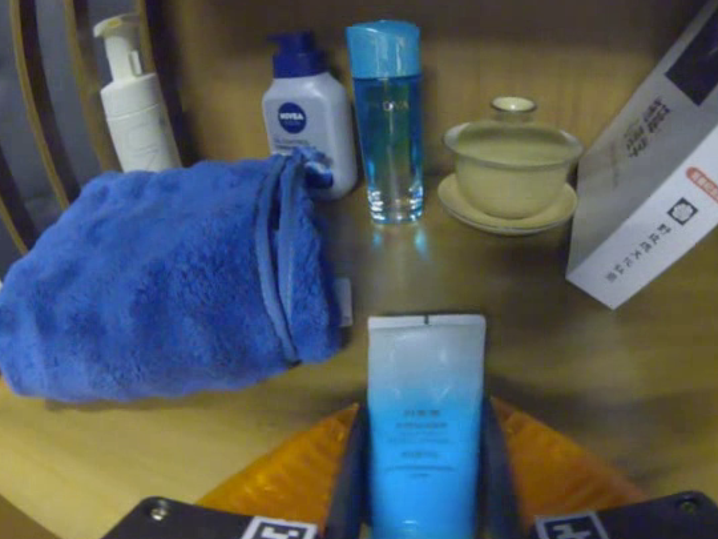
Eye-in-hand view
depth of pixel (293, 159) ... 220 millimetres
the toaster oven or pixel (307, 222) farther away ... No toaster oven in this image
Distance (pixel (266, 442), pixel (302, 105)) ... 227 millimetres
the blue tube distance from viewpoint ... 124 millimetres
